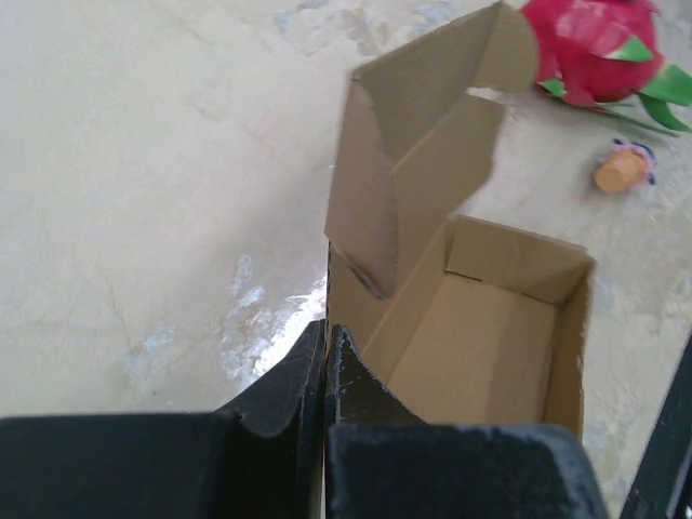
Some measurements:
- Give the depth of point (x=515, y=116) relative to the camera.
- 39.0 cm
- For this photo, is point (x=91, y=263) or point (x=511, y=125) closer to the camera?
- Point (x=91, y=263)
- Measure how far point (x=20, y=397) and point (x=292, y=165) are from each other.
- 25.3 cm
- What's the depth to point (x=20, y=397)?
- 27.9 cm
